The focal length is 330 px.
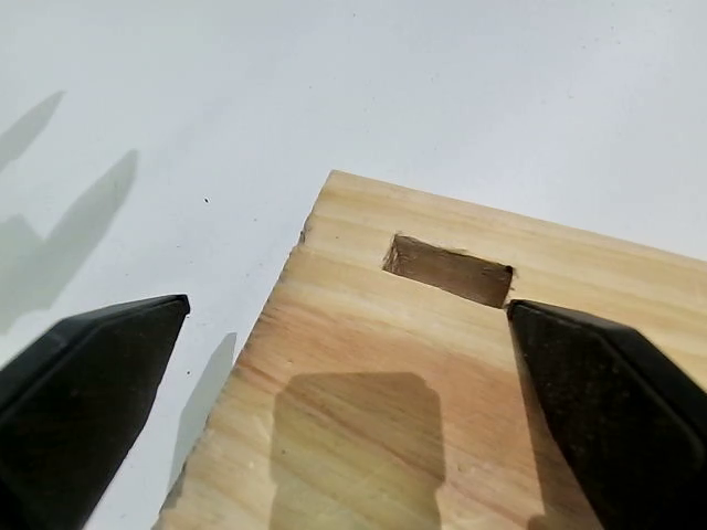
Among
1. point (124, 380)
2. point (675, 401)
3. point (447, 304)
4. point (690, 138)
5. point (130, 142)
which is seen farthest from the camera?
point (130, 142)

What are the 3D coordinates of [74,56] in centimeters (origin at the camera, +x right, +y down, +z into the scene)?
(-18.7, -15.4, 22.2)

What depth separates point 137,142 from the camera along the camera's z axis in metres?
0.182

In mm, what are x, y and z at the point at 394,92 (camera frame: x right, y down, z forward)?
(22, -97, 169)

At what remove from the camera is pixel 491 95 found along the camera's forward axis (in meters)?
0.158

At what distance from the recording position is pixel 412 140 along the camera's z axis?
6.11 inches

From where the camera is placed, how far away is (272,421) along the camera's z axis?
3.45 inches

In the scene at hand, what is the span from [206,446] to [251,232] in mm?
91

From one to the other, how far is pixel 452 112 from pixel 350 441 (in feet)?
0.491

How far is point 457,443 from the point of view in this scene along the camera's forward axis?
0.082m

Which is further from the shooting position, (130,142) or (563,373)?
(130,142)

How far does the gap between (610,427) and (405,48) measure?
0.635 ft

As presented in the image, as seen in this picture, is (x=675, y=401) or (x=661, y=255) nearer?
(x=675, y=401)

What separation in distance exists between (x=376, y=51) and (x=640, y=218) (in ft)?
0.492

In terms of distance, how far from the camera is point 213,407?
3.60 inches

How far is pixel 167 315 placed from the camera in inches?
3.39

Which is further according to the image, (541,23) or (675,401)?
(541,23)

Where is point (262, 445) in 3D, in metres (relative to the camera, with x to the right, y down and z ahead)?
(-0.023, 0.041, 0.085)

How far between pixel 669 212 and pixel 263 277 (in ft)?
0.521

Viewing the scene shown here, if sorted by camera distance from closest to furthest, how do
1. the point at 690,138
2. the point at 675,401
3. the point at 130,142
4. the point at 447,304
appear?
the point at 675,401
the point at 447,304
the point at 690,138
the point at 130,142

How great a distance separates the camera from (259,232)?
0.149 metres

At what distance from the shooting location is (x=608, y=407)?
0.206 ft

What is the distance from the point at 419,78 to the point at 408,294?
129mm
